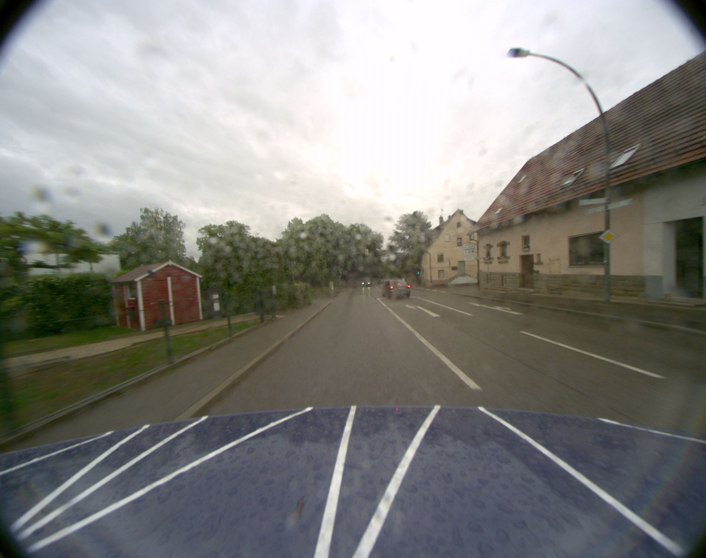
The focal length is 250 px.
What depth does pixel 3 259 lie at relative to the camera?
402 centimetres

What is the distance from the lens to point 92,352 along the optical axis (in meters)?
6.47

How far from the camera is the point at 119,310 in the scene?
8889mm

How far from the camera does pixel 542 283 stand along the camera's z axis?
14.6 meters

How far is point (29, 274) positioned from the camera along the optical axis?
4.40 metres

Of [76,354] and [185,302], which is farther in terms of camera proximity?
[185,302]

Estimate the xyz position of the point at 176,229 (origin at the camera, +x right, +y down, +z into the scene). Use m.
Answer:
(-32.51, -9.62, 45.43)

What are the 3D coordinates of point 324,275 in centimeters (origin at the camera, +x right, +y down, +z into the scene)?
(-491, -106, 4119)

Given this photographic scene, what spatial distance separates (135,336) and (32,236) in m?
4.14

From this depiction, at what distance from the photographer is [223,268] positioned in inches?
396

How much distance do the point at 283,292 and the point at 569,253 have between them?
1466 cm

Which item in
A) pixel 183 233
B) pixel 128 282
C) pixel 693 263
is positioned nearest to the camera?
pixel 128 282

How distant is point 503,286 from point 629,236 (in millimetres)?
9233

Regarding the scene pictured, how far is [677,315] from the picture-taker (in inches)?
304

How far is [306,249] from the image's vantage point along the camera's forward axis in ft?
116

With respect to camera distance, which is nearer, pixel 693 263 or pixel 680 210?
pixel 680 210

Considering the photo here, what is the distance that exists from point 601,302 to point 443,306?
6515 mm

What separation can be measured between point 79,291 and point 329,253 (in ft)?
143

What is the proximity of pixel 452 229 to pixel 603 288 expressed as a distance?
2670 centimetres

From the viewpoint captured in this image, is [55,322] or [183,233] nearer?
[55,322]

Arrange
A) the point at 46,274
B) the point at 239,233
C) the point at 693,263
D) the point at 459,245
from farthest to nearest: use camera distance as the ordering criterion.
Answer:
the point at 239,233 > the point at 459,245 > the point at 693,263 > the point at 46,274

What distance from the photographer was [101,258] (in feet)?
17.7

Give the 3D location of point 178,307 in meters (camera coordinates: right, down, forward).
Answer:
(-6.26, 0.92, 8.83)
